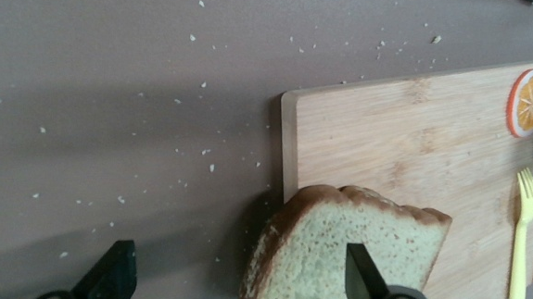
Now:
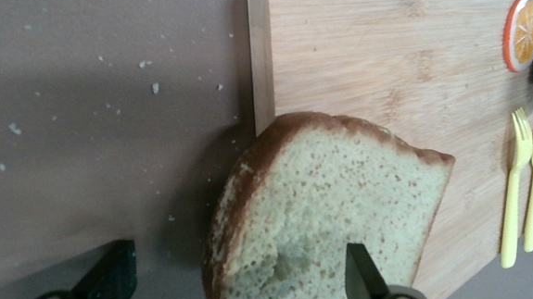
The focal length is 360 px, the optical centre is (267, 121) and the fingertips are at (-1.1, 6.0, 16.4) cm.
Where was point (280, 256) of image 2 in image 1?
[297, 295]
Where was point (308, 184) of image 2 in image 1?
[320, 243]
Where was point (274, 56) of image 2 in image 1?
[299, 146]
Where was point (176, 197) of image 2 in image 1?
[221, 244]
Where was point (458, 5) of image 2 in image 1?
[460, 88]
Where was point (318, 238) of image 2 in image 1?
[327, 283]
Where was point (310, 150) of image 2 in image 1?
[322, 218]
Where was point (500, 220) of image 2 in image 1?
[507, 268]
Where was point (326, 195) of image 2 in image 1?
[334, 251]
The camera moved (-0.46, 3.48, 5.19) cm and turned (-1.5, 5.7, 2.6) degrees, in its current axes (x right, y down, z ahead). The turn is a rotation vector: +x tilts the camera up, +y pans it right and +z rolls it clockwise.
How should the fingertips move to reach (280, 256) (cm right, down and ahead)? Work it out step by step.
In image 1: (297, 295)
Lens distortion: small, but the point shifts too little to triangulate reliably
Estimated depth ≈ 14.6 cm
Right of the camera = (x - centre x) × depth / focal length = (280 - 267) × 14.6 / 360 = 0.5 cm
Down from the camera = (y - centre y) × depth / focal length = (256 - 121) × 14.6 / 360 = 5.5 cm
Offset = (right, down, depth) - fingertips = (0.5, 5.5, 14.6) - (-1.1, 6.0, 16.4) = (1.6, -0.5, -1.8) cm
Between the fingers? yes
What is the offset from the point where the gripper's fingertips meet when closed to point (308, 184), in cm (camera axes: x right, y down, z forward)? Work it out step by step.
In image 1: (320, 243)
Lens distortion: small
With the camera's turn undone = (320, 243) rotated by (1.5, -5.7, -2.6) degrees = (289, 230)
Parallax in y = 230 - 184 = 46 px
Pixels from centre = 230 - 121 = 109 px
Depth = (focal length × move down - pixels from centre × move ahead) / parallax = (360 × 3.48 - 109 × 5.19) / 46 = (1252.8 - 565.71) / 46 = 687.09 / 46 = 14.9 cm
Right of the camera = (x - centre x) × depth / focal length = (308 - 267) × 14.9 / 360 = 1.7 cm
Down from the camera = (y - centre y) × depth / focal length = (184 - 121) × 14.9 / 360 = 2.6 cm
Offset = (right, down, depth) - fingertips = (1.7, 2.6, 14.9) - (-1.1, 6.0, 16.4) = (2.8, -3.4, -1.5) cm
Between the fingers? no
